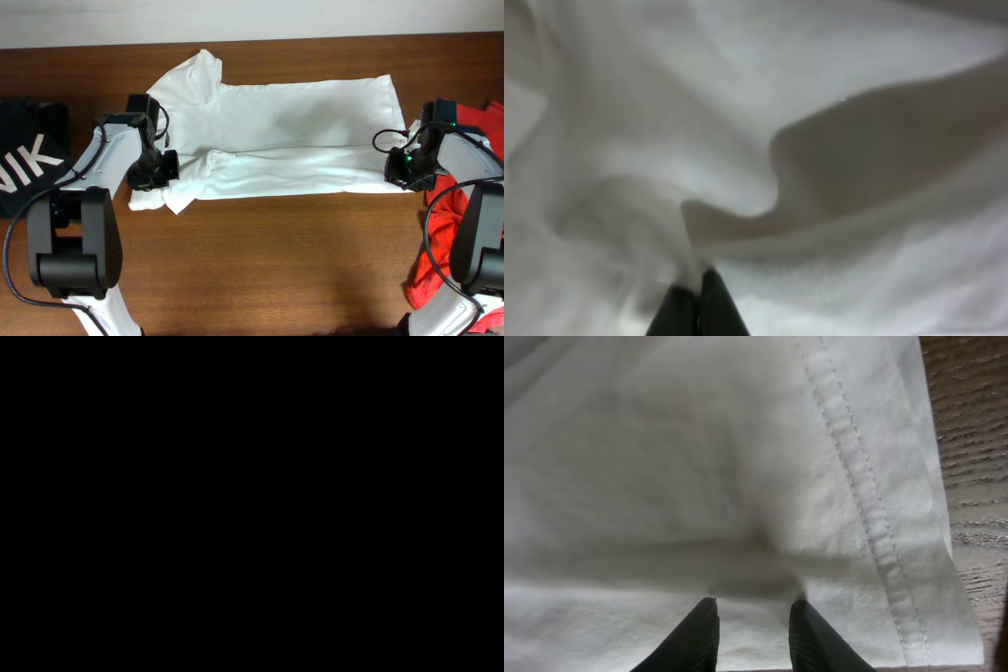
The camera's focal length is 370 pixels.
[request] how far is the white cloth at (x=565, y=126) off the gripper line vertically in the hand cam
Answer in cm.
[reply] Up by 3.8 centimeters
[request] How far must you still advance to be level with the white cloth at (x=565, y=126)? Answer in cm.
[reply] 1.9 centimeters
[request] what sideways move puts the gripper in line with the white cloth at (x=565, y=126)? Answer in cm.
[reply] Left by 3.5 centimeters
